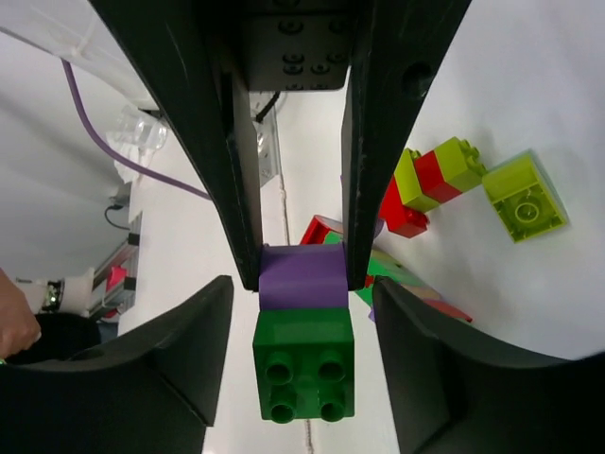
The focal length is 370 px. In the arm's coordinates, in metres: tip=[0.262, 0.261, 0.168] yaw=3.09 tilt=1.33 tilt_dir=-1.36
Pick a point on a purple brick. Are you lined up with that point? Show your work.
Purple brick: at (303, 276)
Spot straight below the gripper: (302, 285)
Offset right in the picture ≈ 0.014 m
Offset up in the picture ≈ -0.001 m
Picture right, in the arm's axes = (cos(yaw), sin(yaw)) = (cos(3.09), sin(3.09)) = (-0.999, 0.052)
Picture up, in the arm's axes = (-sin(yaw), cos(yaw)) = (-0.052, -0.999)
Move = offset right * picture right + offset up * picture up = 0.014 * (-0.999, 0.052) + (-0.001) * (-0.052, -0.999) = (-0.014, 0.002) m
New position = tip + move = (0.262, 0.261) + (-0.014, 0.002) = (0.248, 0.263) m
Distance to move = sqrt((-0.014)^2 + 0.002^2) = 0.014 m
Lined up (within 0.02 m)? 0.014 < 0.02, so yes
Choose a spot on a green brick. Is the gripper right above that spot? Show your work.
Green brick: at (303, 347)
Spot straight below the gripper: (302, 285)
Offset right in the picture ≈ 0.020 m
Offset up in the picture ≈ -0.026 m
Picture right, in the arm's axes = (cos(yaw), sin(yaw)) = (cos(3.09), sin(3.09)) = (-0.999, 0.052)
Picture up, in the arm's axes = (-sin(yaw), cos(yaw)) = (-0.052, -0.999)
Move = offset right * picture right + offset up * picture up = 0.020 * (-0.999, 0.052) + (-0.026) * (-0.052, -0.999) = (-0.019, 0.027) m
New position = tip + move = (0.262, 0.261) + (-0.019, 0.027) = (0.243, 0.288) m
Distance to move = sqrt((-0.019)^2 + 0.027^2) = 0.033 m
Lined up (within 0.02 m)? 0.033 >= 0.02, so no
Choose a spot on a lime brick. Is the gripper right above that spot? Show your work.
Lime brick: at (458, 158)
Spot straight below the gripper: (302, 285)
Offset right in the picture ≈ 0.012 m
Offset up in the picture ≈ 0.116 m
Picture right, in the arm's axes = (cos(yaw), sin(yaw)) = (cos(3.09), sin(3.09)) = (-0.999, 0.052)
Picture up, in the arm's axes = (-sin(yaw), cos(yaw)) = (-0.052, -0.999)
Move = offset right * picture right + offset up * picture up = 0.012 * (-0.999, 0.052) + 0.116 * (-0.052, -0.999) = (-0.018, -0.115) m
New position = tip + move = (0.262, 0.261) + (-0.018, -0.115) = (0.244, 0.146) m
Distance to move = sqrt((-0.018)^2 + (-0.115)^2) = 0.116 m
Lined up (within 0.02 m)? 0.116 >= 0.02, so no
